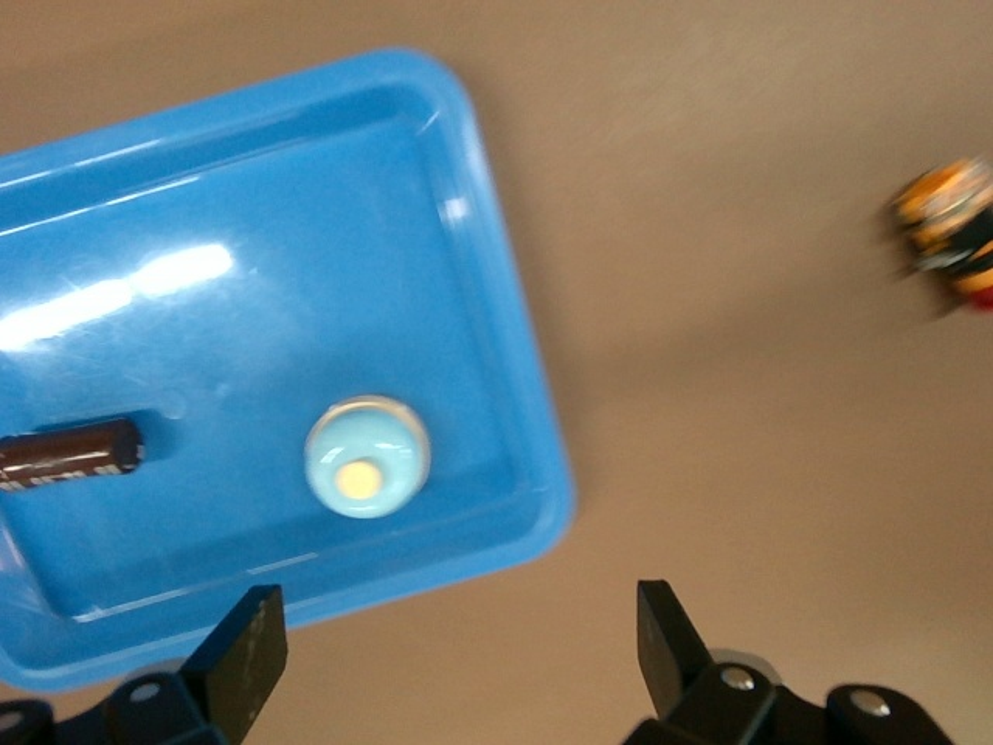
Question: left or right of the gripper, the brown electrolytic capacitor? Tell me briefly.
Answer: From what I can see, left.

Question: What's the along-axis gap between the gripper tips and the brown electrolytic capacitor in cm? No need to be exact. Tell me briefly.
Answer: The brown electrolytic capacitor: 13 cm.

